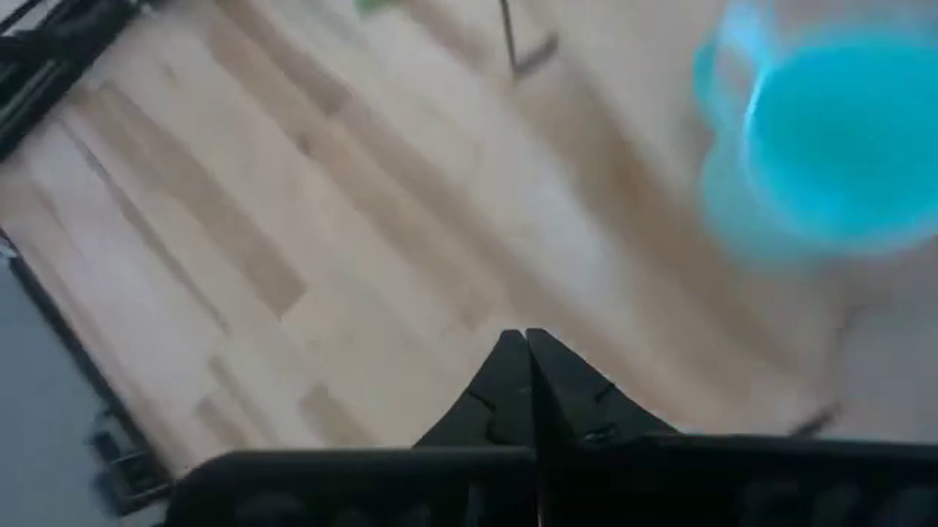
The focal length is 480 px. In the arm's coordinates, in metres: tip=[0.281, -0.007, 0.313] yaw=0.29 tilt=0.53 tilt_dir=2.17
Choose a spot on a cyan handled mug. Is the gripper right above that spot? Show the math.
Cyan handled mug: at (818, 92)
Where the gripper would land: (547, 341)
Gap right in the image ≈ 0.124 m
Gap up in the image ≈ 0.108 m
Image right, in the arm's axes = (cos(yaw), sin(yaw)) = (cos(0.29), sin(0.29)) = (0.958, 0.286)
Image up, in the arm's axes = (-sin(yaw), cos(yaw)) = (-0.286, 0.958)
Move = gap right × image right + gap up × image up = 0.124 × (0.958, 0.286) + 0.108 × (-0.286, 0.958) = (0.088, 0.139) m
Goal = tip + move = (0.281, -0.007) + (0.088, 0.139) = (0.369, 0.132) m
Length of the move = √(0.088² + 0.139²) = 0.165 m
Lined up (within 0.02 m)? 0.165 ≥ 0.02, so no
